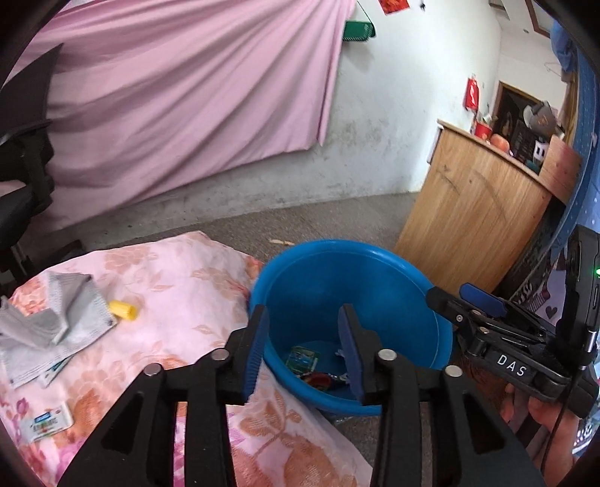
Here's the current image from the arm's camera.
ok so the floral quilt seen at (x=180, y=270) and the blue basin seen at (x=379, y=259), which one is further away from the camera in this shot
I think the blue basin.
Which of point (x=254, y=448) and point (x=361, y=266) is at the front, depth-wise?
It's point (x=254, y=448).
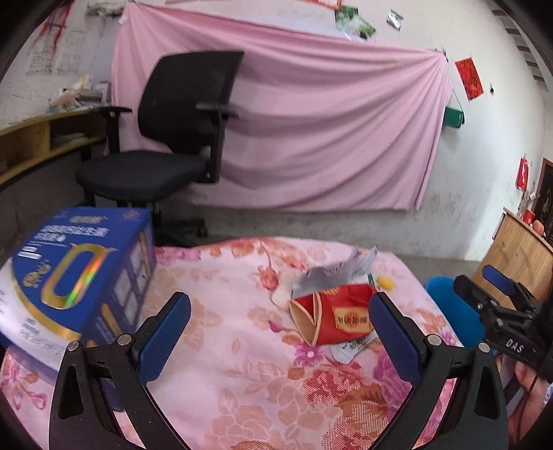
ok so the pink floral cloth seen at (x=214, y=350) and the red carton seen at (x=340, y=317), which one is further away from the camera in this shot
I think the red carton.
Which of point (x=140, y=299) and point (x=412, y=194) is at the front, depth-wise?
It's point (x=140, y=299).
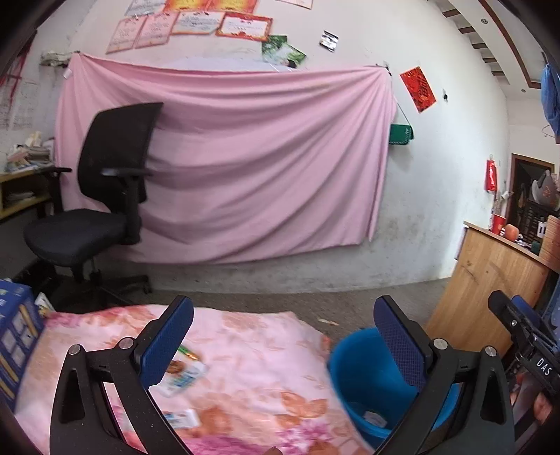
ok so the black office chair seen at (x=102, y=196) and point (x=299, y=270), which one is further away from the camera in this shot
I think point (x=299, y=270).
Which of the pink sheet seen at (x=245, y=165) and the snack wrapper seen at (x=182, y=375) is at the front, depth-wise?
It's the snack wrapper.
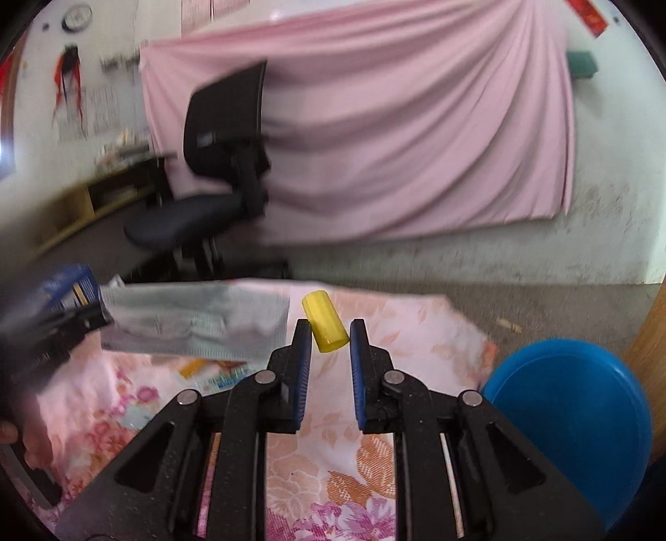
ok so point (x=124, y=313) and point (x=299, y=78), which one is further away from the camera in this shot
I think point (x=299, y=78).
Which of point (x=303, y=58) and point (x=316, y=442) is at the front, depth-wise?
It's point (x=316, y=442).
